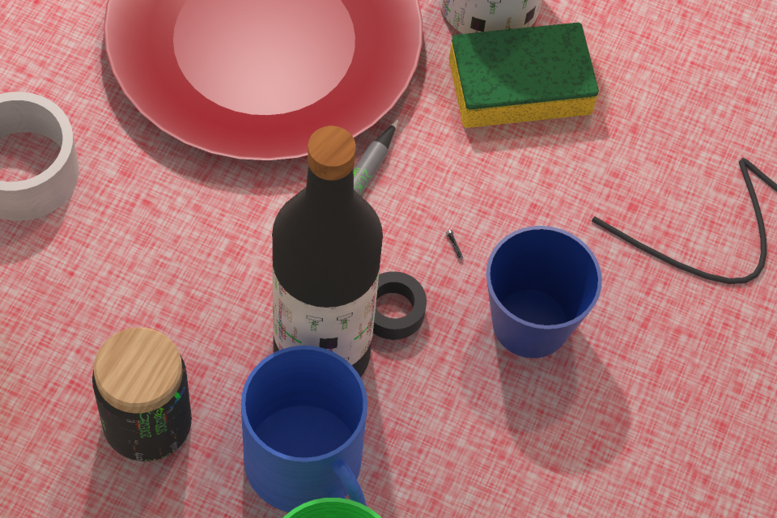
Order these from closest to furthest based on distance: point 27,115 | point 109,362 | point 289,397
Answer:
point 109,362
point 289,397
point 27,115

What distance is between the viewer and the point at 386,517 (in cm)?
130.6

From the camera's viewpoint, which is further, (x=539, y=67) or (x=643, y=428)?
(x=539, y=67)

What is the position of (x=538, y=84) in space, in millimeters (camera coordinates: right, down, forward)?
(124, -145, 1454)

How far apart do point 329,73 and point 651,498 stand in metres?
0.45

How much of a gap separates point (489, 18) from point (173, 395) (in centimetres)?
44.8

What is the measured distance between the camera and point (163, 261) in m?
1.40

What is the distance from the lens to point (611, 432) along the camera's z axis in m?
1.35

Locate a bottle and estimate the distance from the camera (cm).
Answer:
(327,256), 117.2 cm

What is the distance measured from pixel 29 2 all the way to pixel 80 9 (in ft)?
0.15

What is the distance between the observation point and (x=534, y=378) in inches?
53.78

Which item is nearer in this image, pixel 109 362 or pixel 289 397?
pixel 109 362

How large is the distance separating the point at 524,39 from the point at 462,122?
8.8 cm

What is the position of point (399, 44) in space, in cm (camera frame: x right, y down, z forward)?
(0.9, -18.2, 148.7)

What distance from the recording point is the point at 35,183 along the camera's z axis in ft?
4.49

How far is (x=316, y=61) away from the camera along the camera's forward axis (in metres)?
1.49

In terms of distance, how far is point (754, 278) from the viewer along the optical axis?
1.42m

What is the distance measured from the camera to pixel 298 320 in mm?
1246
